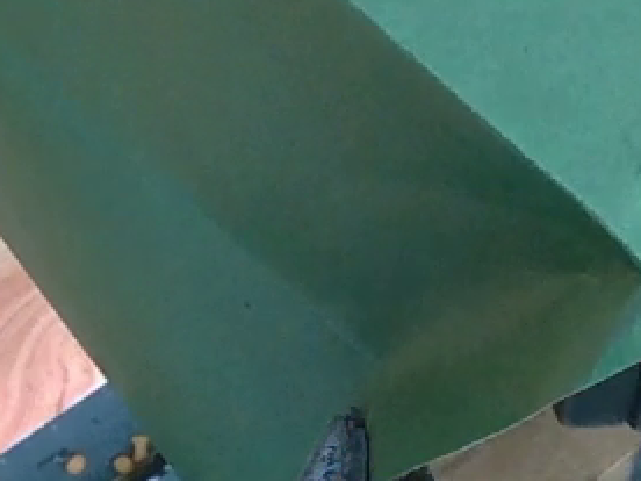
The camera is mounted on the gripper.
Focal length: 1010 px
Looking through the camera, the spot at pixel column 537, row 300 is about 108 millimeters away.
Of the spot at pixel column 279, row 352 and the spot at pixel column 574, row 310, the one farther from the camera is the spot at pixel column 279, row 352.
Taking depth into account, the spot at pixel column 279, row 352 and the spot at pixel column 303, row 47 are 50 millimeters apart.
